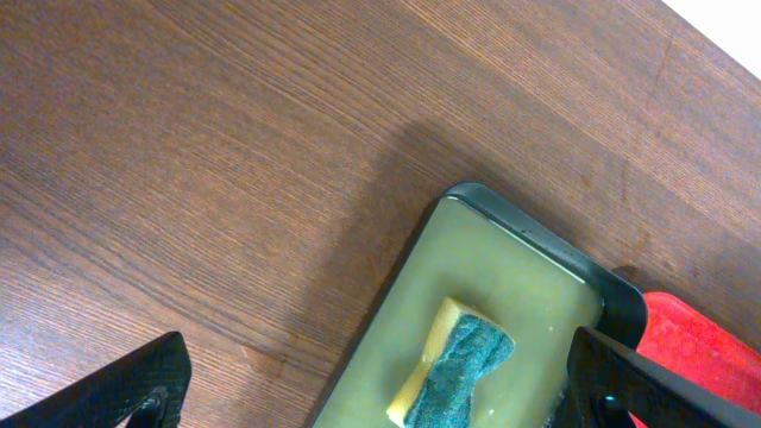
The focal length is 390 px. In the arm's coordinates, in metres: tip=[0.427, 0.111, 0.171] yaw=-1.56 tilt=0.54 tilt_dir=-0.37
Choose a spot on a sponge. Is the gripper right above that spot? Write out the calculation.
Sponge: pixel (469, 345)
Spot straight below the gripper: (322, 273)
Gap right in the image ≈ 0.099 m
Gap up in the image ≈ -0.048 m
Image right, in the arm's axes = (cos(yaw), sin(yaw)) = (cos(-1.56), sin(-1.56)) = (0.011, -1.000)
Image up, in the arm's axes = (-sin(yaw), cos(yaw)) = (1.000, 0.011)
Move = gap right · image right + gap up · image up = 0.099 · (0.011, -1.000) + (-0.048) · (1.000, 0.011) = (-0.047, -0.100) m
Target = tip + move = (0.427, 0.111) + (-0.047, -0.100) = (0.380, 0.011) m
Length of the move = √((-0.047)² + (-0.100)²) = 0.110 m
Lined up (within 0.02 m)? 0.110 ≥ 0.02, so no
